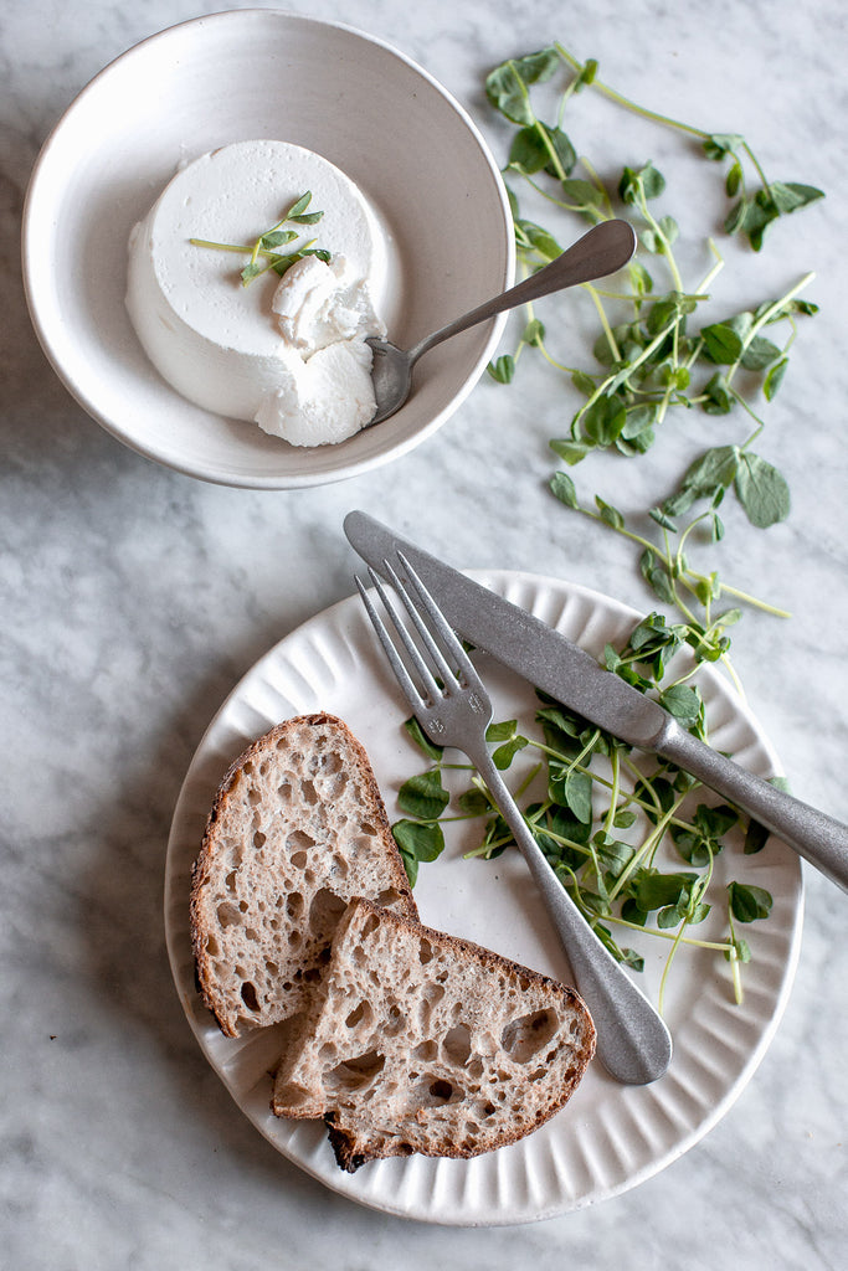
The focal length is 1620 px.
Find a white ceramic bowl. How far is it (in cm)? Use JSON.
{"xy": [252, 104], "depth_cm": 53.8}
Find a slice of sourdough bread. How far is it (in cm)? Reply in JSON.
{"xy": [287, 869], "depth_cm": 52.7}
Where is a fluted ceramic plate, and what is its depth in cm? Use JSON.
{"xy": [512, 927], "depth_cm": 53.8}
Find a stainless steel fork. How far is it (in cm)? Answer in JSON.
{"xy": [463, 727], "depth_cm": 53.7}
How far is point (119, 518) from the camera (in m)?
0.555
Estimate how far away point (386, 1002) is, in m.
0.519
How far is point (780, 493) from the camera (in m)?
0.571
